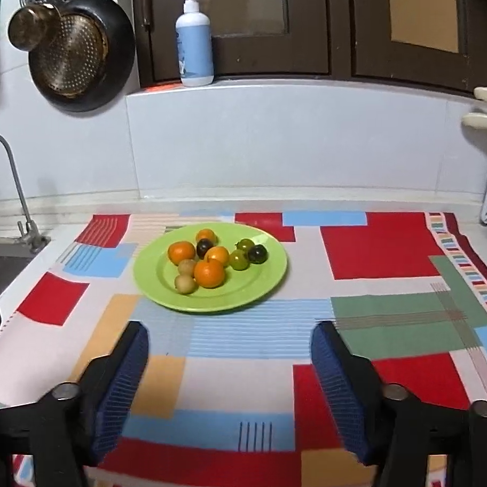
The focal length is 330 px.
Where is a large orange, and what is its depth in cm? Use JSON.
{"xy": [208, 274], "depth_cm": 42.4}
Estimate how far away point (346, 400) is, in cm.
7.9
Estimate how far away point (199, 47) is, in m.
0.486
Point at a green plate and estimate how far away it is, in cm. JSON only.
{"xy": [155, 274], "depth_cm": 45.7}
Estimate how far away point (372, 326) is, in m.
0.356
